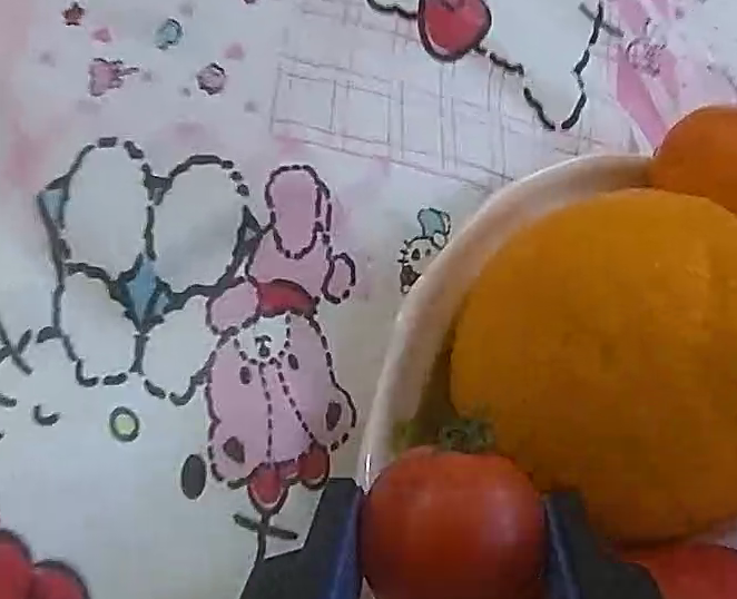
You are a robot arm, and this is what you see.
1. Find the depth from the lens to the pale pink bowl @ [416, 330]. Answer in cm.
15.5 cm.
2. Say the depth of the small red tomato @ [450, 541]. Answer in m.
0.109 m.
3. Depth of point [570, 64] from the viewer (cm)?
21.8 cm.
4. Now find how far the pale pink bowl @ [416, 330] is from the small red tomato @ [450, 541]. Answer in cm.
5.7 cm.
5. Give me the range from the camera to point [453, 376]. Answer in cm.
14.9 cm.
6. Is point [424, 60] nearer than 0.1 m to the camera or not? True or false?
False.
